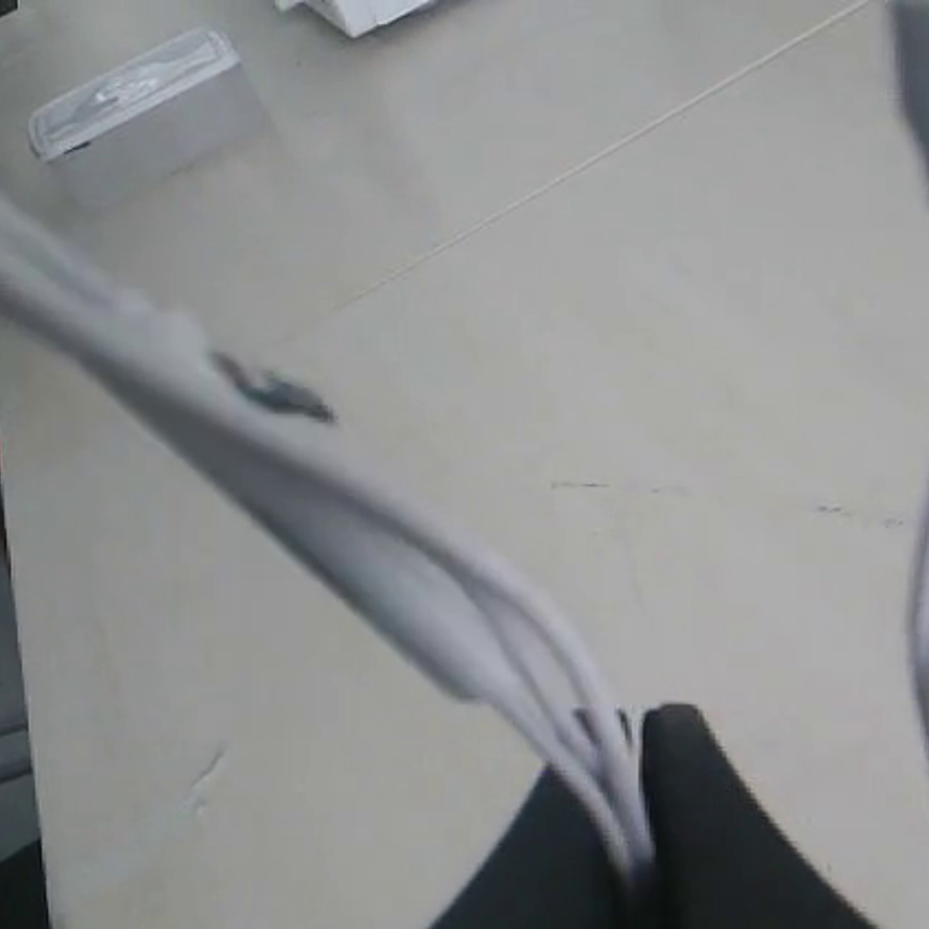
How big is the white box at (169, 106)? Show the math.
True size ≈ 17.3 cm
Edge pixels: (54, 166), (242, 70)
Apparent size = √((242 − 54)² + (166 − 70)²) = 211 px
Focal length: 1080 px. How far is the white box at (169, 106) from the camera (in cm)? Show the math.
Distance = focal length × true size / apparent size = 1080 × 17.3 / 211 = 88.5 cm
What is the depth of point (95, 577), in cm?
57.7
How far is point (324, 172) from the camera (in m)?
0.842
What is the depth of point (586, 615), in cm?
45.1
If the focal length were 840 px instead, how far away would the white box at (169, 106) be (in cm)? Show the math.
Distance = focal length × true size / apparent size = 840 × 17.3 / 211 = 68.9 cm
